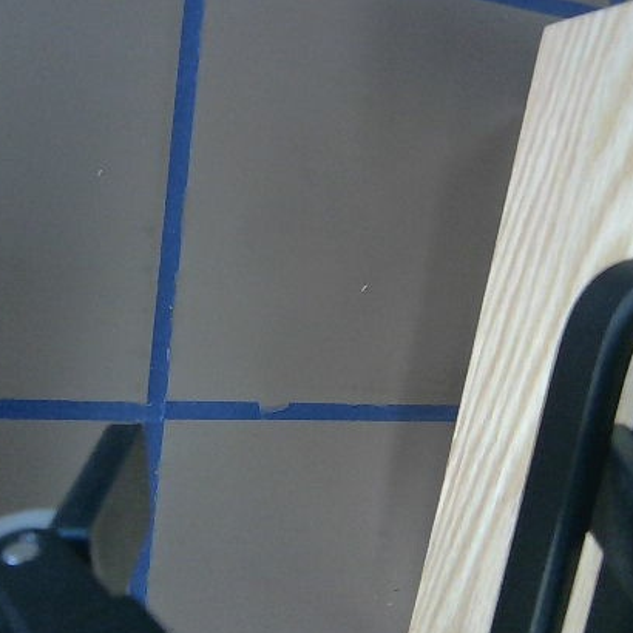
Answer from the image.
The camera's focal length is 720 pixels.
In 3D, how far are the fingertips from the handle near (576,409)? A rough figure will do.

The handle near (576,409) is 2 inches away.

